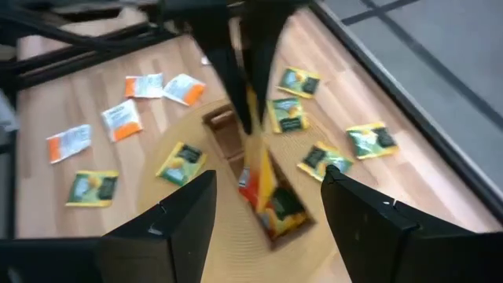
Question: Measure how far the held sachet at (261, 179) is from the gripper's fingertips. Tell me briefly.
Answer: It's 1.4 inches.

